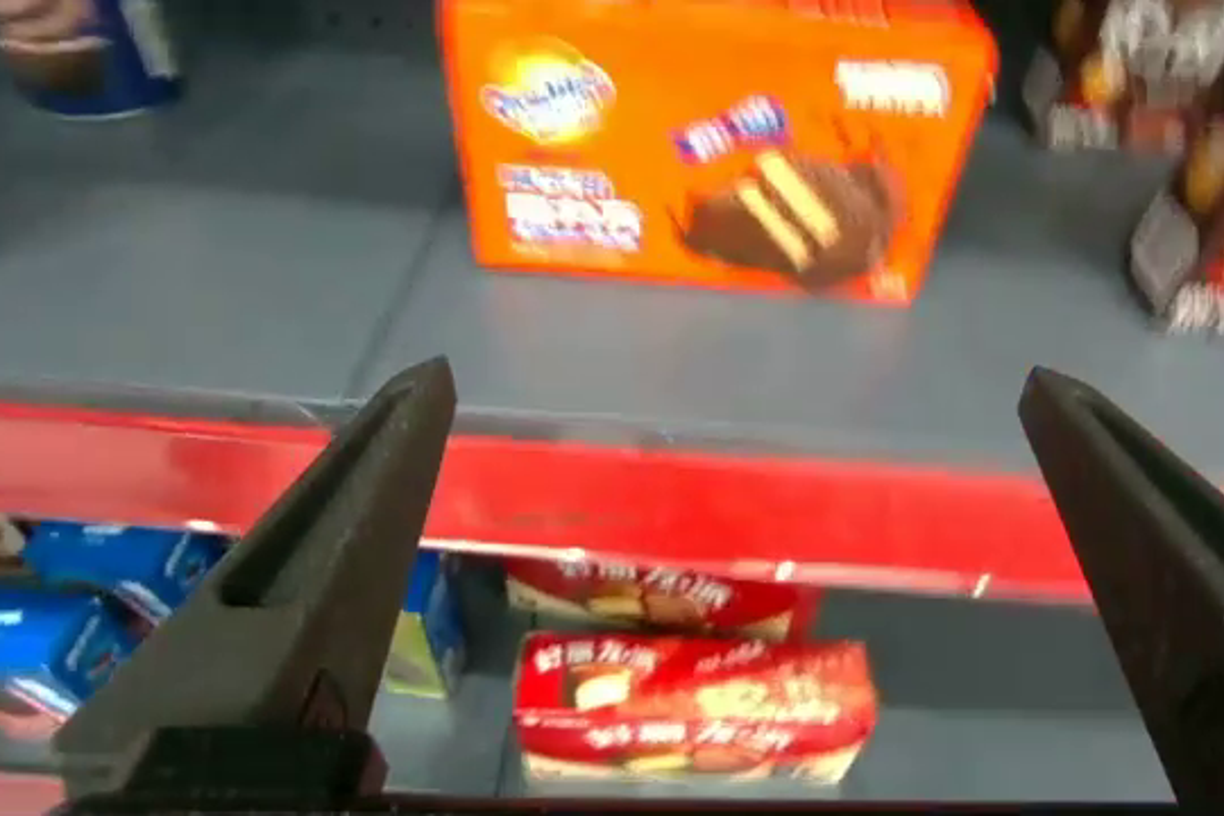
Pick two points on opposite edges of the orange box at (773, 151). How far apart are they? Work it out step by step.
Real size ≈ 18.6 cm
Opposite edges: (461, 151), (966, 151)
Size in the image = 966 - 461 = 505 px
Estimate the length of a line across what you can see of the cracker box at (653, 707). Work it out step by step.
Real size ≈ 24.1 cm
Opposite edges: (515, 705), (875, 711)
Size in the image = √((875 - 515)² + (711 - 705)²) = 360 px
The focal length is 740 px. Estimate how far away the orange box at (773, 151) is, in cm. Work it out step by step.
Distance = focal length · real size / size in the image = 740 · 18.6 / 505 = 27.3 cm
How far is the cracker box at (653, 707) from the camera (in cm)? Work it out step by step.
Distance = focal length · real size / size in the image = 740 · 24.1 / 360 = 49.5 cm
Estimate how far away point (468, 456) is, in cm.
24.0
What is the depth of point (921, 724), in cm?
57.9
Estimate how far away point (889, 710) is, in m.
0.584
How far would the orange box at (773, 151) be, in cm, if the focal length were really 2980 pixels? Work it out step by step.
Distance = focal length · real size / size in the image = 2980 · 18.6 / 505 = 109.8 cm
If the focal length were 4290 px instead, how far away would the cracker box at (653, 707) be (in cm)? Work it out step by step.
Distance = focal length · real size / size in the image = 4290 · 24.1 / 360 = 287.2 cm
